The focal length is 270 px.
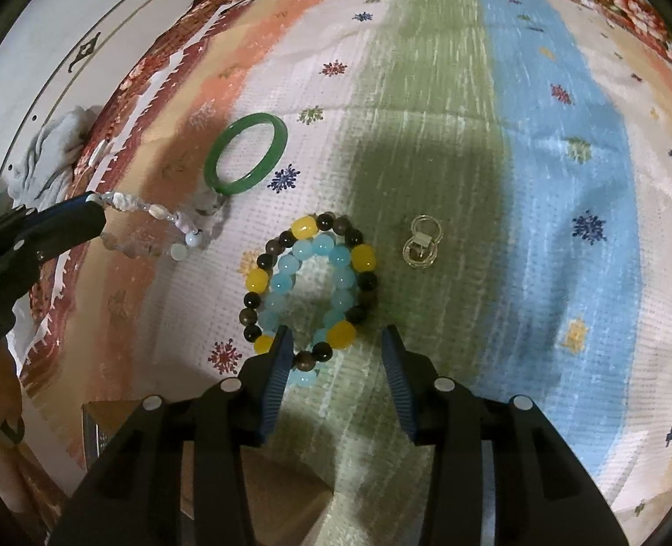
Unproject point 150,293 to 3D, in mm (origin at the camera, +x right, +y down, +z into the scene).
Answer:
(-145, 17, 176)

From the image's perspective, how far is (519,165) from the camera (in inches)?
4.80

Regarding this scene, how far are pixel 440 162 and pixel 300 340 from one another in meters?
0.125

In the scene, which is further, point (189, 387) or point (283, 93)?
point (283, 93)

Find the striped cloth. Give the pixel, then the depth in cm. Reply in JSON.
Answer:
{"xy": [538, 159], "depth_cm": 11.8}

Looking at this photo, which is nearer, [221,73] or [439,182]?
[439,182]

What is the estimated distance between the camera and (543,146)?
11.8cm

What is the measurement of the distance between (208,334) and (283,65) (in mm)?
244

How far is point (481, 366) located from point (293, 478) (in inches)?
4.70

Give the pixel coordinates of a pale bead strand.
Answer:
(155, 212)

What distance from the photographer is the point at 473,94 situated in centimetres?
14.1

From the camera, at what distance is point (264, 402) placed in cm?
7.4

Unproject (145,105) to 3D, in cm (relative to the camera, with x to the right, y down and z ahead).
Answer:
(-31.7, -27.4, 30.2)

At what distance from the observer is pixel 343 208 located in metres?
0.149

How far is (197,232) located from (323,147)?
0.095 meters

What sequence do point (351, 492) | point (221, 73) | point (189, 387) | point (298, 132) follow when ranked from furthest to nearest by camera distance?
point (221, 73), point (298, 132), point (189, 387), point (351, 492)

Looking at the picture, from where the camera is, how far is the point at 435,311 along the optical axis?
4.84 inches

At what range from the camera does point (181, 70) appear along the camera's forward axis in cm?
29.6

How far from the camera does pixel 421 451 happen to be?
10.7 centimetres
